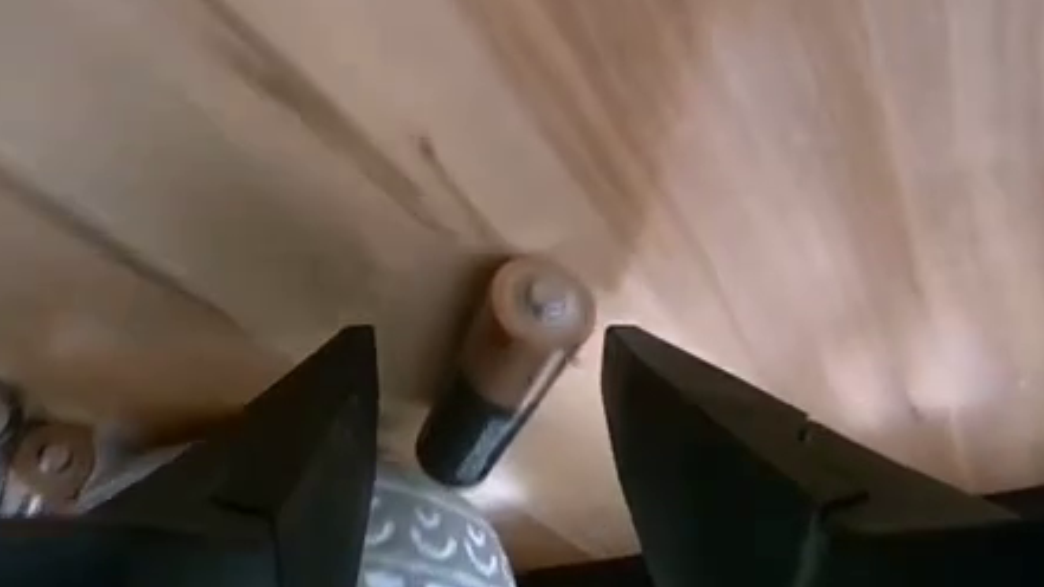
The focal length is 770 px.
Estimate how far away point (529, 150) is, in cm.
8.8
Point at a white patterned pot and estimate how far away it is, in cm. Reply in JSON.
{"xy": [439, 555], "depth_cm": 13.0}
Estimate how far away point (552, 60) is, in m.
0.078
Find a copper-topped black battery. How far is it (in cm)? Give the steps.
Position in the image: (498, 372)
Endpoints: (459, 348), (541, 400)
Size in the image = √((541 − 459)² + (400 − 348)²) = 97 px
Real size ≈ 1.4 cm
Distance = focal length × real size ÷ size in the image = 770 × 1.4 ÷ 97 = 11.1 cm
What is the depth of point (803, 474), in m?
0.065
